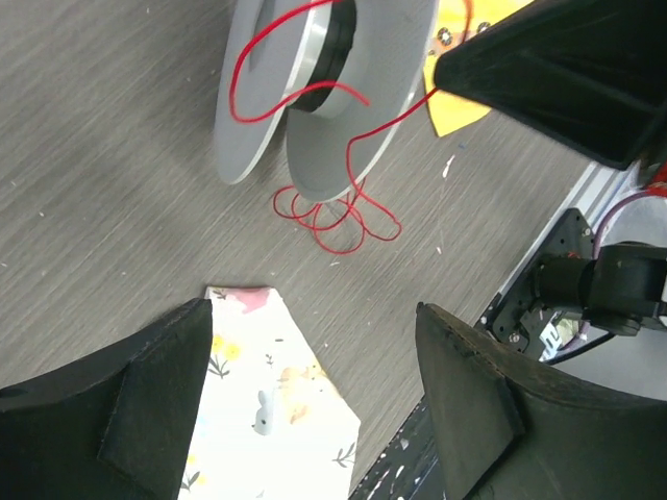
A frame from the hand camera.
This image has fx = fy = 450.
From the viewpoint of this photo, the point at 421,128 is 18.4 in away.
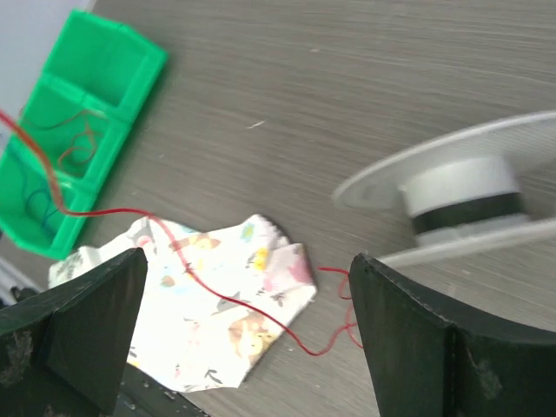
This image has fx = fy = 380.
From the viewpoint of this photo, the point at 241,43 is 21.5 in away.
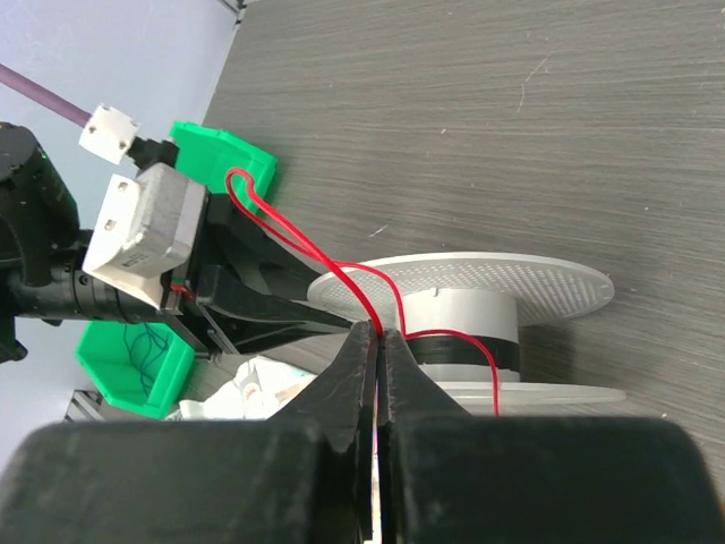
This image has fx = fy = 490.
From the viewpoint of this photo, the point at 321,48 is 26.3 in away.
